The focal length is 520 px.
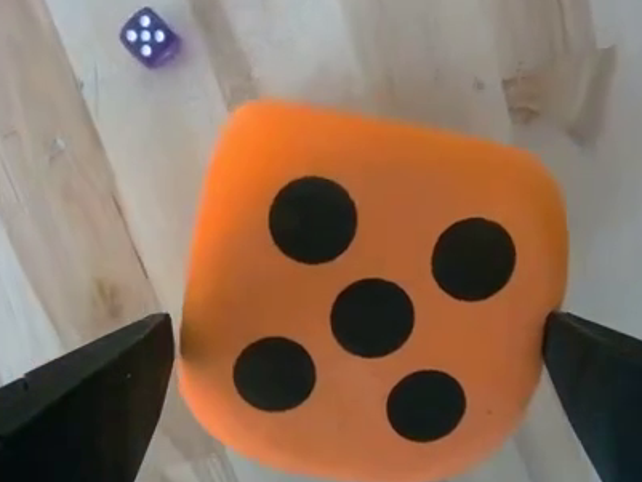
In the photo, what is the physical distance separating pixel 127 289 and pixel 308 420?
0.346 feet

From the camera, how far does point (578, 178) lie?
0.588ft

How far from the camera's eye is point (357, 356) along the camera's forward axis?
99 mm

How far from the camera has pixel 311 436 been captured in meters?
0.10

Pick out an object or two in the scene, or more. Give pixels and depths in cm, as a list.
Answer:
- orange die (373, 333): 9.8 cm

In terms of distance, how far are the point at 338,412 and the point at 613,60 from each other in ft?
0.49

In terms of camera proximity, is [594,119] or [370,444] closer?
[370,444]

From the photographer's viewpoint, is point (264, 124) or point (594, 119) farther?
point (594, 119)

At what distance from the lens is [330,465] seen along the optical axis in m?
0.10

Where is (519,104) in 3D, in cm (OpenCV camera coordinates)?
(6.6, -4.5, 17.3)

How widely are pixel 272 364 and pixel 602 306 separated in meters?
0.14

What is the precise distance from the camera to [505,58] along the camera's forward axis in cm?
16.9

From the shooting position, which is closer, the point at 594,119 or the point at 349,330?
the point at 349,330

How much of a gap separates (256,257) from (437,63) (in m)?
0.11

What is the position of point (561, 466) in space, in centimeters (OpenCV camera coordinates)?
(9.6, 9.0, 20.6)

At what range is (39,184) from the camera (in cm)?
17.2

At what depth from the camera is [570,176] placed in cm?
17.9

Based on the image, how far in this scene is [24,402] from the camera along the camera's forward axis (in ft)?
0.22
